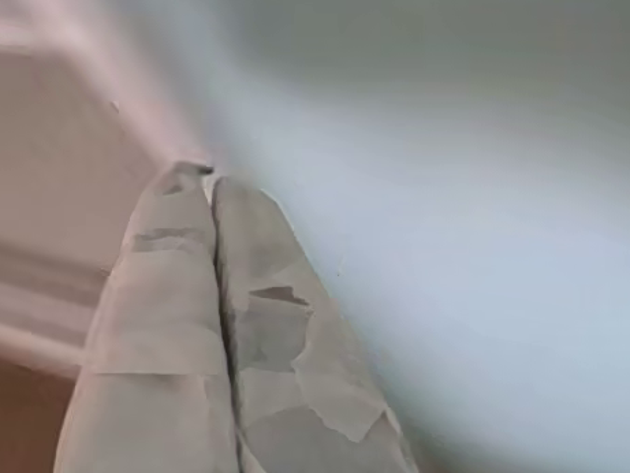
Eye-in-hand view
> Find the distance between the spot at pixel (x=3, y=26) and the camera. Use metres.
0.401
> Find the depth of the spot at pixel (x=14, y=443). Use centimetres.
91.1
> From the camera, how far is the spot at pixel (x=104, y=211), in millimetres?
910
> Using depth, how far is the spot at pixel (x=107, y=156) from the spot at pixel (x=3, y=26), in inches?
21.2
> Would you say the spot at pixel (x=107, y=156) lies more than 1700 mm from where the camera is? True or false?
False
